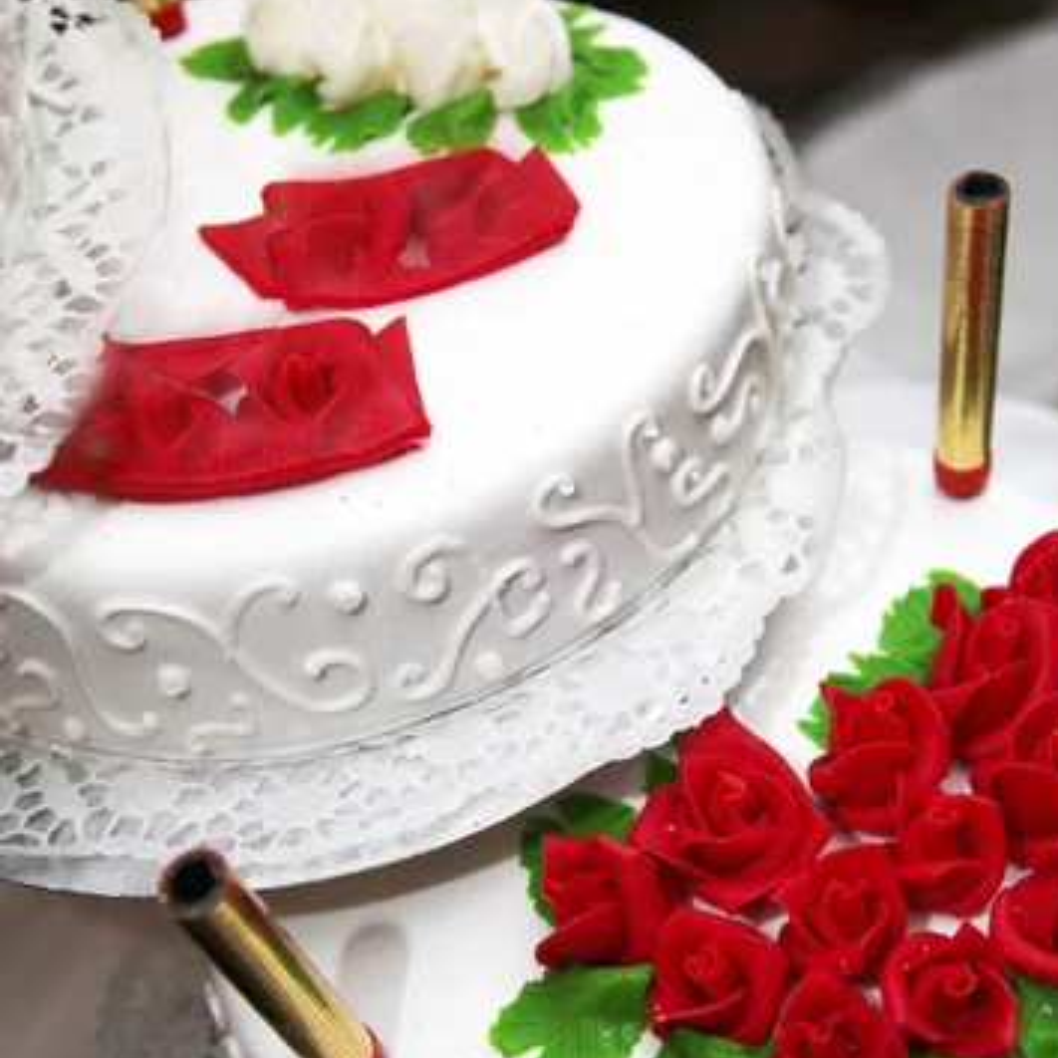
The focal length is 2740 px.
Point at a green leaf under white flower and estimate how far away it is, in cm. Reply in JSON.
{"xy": [584, 88], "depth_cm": 86.6}
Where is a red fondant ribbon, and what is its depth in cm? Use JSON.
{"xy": [243, 413], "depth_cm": 77.1}
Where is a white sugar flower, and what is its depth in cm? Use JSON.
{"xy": [404, 28], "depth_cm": 85.6}
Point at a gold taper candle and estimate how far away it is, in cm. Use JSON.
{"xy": [969, 330], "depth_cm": 84.7}
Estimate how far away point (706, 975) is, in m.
0.74
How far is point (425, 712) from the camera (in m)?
0.79
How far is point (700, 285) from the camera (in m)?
0.80
